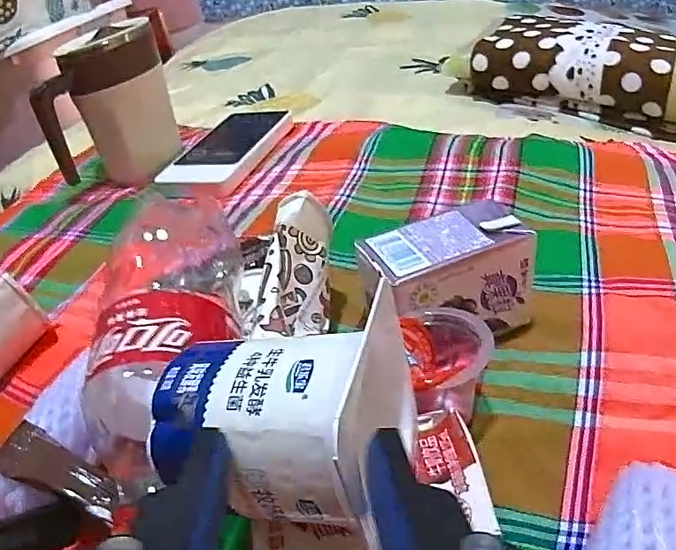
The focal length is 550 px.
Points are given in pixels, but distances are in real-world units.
**Please estimate how far the spot at pixel x=111, y=376 lies from the spot at pixel x=511, y=280.**
165 millimetres

**Please estimate how far the spot at pixel x=257, y=7 lies from the spot at pixel x=52, y=30.**
637 millimetres

**Please estimate how far the spot at pixel x=440, y=390 lies from the spot at pixel x=540, y=89.**
609 millimetres

**quick check: the spot at pixel x=111, y=376 or the spot at pixel x=511, y=280 closer to cam?**
the spot at pixel x=111, y=376

**When you look at this picture and think about how far things are from the camera, which would you say is nearer, the spot at pixel x=440, y=390 or the spot at pixel x=257, y=7?**
the spot at pixel x=440, y=390

**what depth is the spot at pixel x=540, y=89 at**
663 millimetres

**camera to the spot at pixel x=52, y=30 distance pls**
924 millimetres

